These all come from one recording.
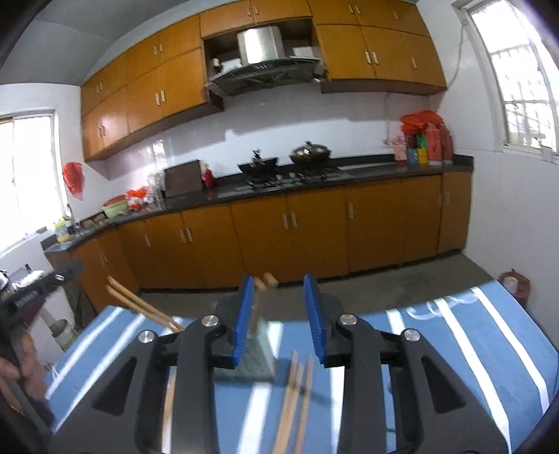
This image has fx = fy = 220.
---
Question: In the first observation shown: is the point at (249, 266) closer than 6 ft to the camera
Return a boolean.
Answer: true

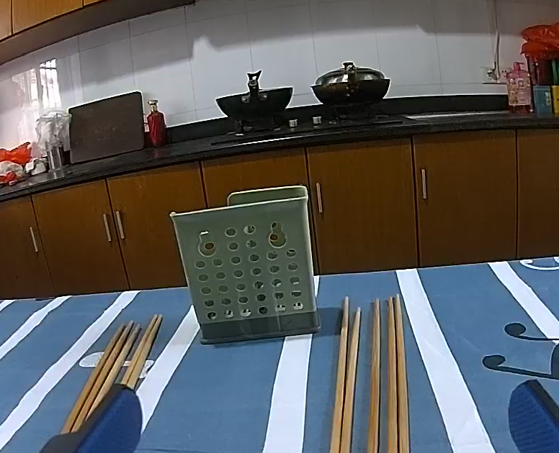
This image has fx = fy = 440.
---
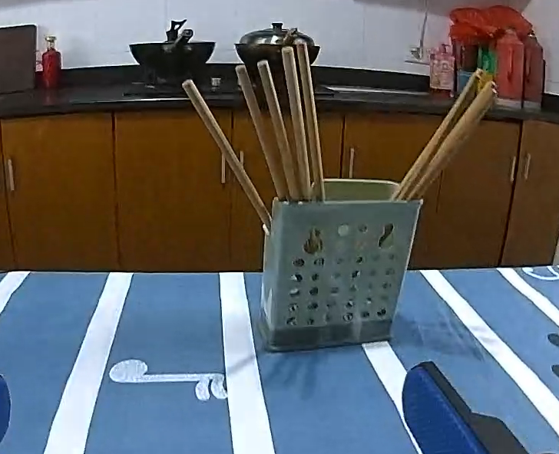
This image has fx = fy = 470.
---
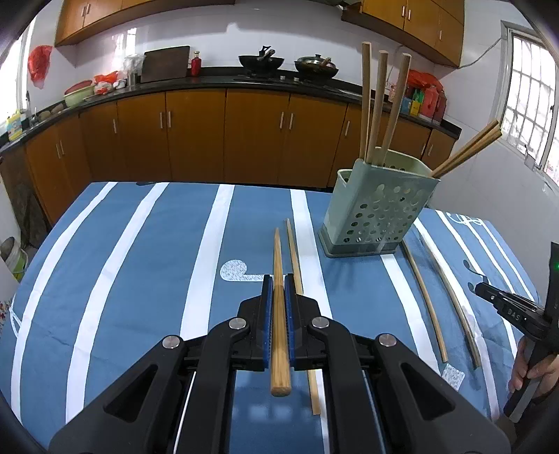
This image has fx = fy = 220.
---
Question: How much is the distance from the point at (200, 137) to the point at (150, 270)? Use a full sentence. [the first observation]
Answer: From the point at (200, 137) to the point at (150, 270) it is 4.3 ft.

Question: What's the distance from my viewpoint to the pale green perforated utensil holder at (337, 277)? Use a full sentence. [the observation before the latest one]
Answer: From where the picture was taken, the pale green perforated utensil holder at (337, 277) is about 1.4 ft away.

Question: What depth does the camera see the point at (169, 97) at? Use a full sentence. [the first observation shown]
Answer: The point at (169, 97) appears at a camera distance of 4.4 ft.

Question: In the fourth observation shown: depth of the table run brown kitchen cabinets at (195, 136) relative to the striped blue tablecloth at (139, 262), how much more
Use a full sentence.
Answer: Relative to the camera, the table run brown kitchen cabinets at (195, 136) is deeper than the striped blue tablecloth at (139, 262) by 3.2 ft.

